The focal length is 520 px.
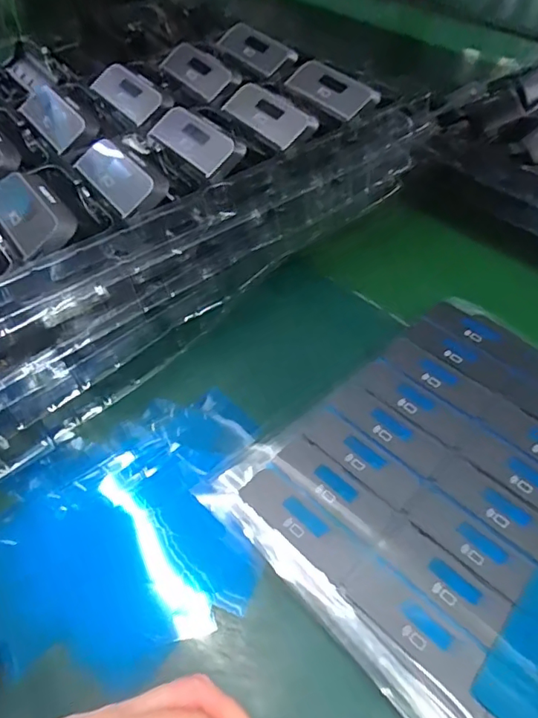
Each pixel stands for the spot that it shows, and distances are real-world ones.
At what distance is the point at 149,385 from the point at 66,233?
0.383 feet

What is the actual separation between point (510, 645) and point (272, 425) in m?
0.164

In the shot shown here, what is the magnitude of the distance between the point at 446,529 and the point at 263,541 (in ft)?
0.317

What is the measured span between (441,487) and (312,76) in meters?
0.307

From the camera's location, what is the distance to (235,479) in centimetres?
29.3

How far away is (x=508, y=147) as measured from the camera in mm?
473

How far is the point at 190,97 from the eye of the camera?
0.394m

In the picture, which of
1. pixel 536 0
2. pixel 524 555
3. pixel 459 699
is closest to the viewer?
pixel 459 699

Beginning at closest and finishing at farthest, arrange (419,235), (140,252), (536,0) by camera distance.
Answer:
(140,252)
(419,235)
(536,0)

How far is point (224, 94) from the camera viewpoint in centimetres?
38.7

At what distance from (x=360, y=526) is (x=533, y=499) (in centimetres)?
9.7

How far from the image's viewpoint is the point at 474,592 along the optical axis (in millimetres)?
255

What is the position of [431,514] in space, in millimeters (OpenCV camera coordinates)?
(87, 84, 279)

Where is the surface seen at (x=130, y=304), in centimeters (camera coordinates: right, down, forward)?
(-8.5, -3.4, 31.9)

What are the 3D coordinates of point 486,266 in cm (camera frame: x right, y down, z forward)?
(20.1, -8.6, 48.0)

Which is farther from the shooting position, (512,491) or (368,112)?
(368,112)

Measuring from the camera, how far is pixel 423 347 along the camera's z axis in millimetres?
349

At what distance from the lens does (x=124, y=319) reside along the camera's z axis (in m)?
0.317

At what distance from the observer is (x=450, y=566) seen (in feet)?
0.861

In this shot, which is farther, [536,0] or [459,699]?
[536,0]

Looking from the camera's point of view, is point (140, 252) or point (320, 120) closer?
point (140, 252)

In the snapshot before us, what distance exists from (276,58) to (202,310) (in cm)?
22.0

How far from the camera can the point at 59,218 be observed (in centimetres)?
28.3
